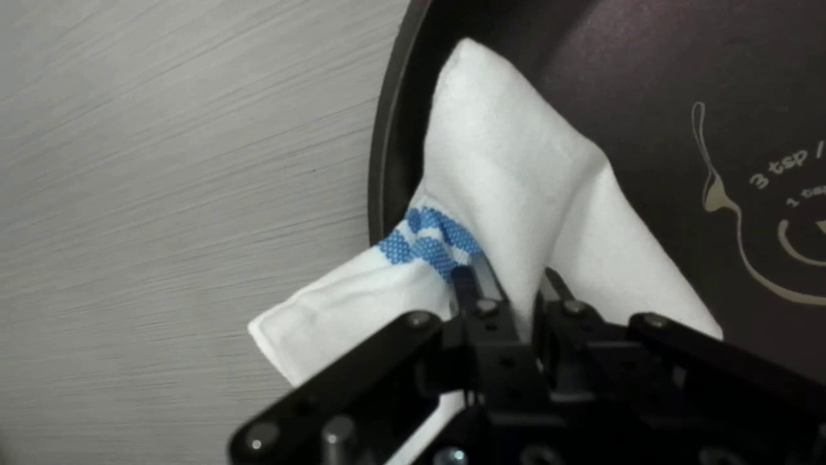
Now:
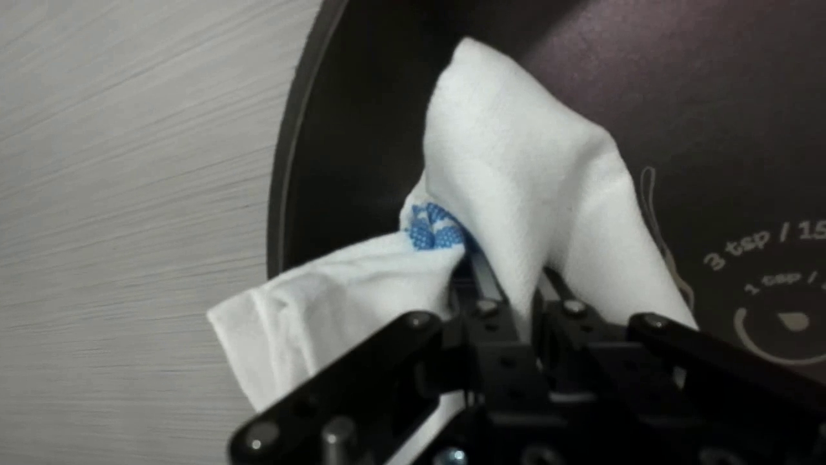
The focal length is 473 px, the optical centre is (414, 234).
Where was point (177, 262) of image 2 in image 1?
[245, 232]
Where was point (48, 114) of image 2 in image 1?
[110, 100]
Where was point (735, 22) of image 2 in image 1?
out of view
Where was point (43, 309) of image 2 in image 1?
[103, 291]
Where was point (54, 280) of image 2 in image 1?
[115, 261]
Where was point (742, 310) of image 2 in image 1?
[784, 222]
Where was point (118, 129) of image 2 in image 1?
[184, 109]
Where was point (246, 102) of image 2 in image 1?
[315, 74]
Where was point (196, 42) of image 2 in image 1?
[265, 21]
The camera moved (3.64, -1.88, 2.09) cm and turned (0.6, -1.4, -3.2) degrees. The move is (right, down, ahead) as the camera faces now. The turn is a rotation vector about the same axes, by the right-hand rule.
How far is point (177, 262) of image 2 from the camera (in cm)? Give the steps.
In image 1: (245, 232)
Lens distortion: small
With the camera's turn undone = (245, 232) rotated by (-0.6, 1.4, 3.2) degrees = (258, 228)
Parallax in x = 258 - 177 = 81 px
Pixels from centre = 258 - 414 = -156 px
Depth = (focal length · move right - pixels from centre · move ahead) / parallax = (473 · 3.64 - (-156) · 2.09) / 81 = (1721.72 - (-326.04)) / 81 = 2047.76 / 81 = 25.3 cm
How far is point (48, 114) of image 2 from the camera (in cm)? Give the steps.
In image 1: (110, 100)
Lens distortion: small
With the camera's turn undone = (110, 100) rotated by (-0.6, 1.4, 3.2) degrees = (135, 91)
Parallax in x = 135 - 48 = 87 px
Pixels from centre = 135 - 414 = -279 px
Depth = (focal length · move right - pixels from centre · move ahead) / parallax = (473 · 3.64 - (-279) · 2.09) / 87 = (1721.72 - (-583.11)) / 87 = 2304.83 / 87 = 26.5 cm
